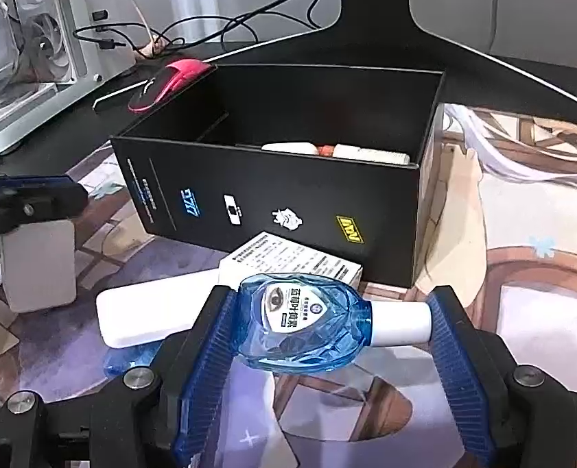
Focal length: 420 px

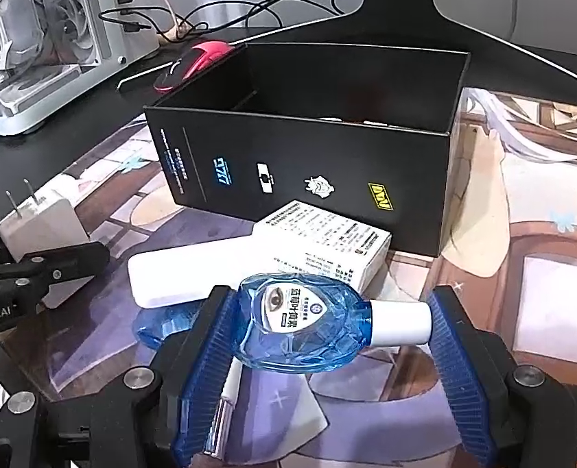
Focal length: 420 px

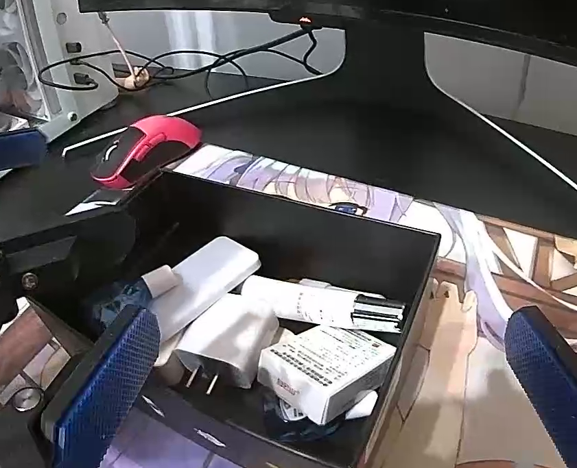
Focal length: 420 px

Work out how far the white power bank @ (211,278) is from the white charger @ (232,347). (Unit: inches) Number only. 1.8
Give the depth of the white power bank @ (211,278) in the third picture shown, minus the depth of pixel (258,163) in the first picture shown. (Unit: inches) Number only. 1.6
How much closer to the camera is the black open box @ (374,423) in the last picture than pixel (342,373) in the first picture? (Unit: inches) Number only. 2.1
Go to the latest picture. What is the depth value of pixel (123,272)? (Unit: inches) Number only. 9.6
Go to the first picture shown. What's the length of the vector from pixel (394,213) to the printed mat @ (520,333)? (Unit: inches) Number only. 3.3
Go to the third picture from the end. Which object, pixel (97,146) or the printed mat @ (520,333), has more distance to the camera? pixel (97,146)
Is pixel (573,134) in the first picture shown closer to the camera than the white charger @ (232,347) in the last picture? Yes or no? No.
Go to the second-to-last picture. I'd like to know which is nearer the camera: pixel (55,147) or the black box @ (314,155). black box @ (314,155)
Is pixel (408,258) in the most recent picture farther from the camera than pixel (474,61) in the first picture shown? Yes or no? No.
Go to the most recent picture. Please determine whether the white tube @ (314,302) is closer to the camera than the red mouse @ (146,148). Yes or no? Yes.
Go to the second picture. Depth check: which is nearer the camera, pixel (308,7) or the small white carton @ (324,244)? small white carton @ (324,244)
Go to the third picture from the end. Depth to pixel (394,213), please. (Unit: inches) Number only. 7.0
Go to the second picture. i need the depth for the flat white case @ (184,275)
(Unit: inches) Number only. 7.5
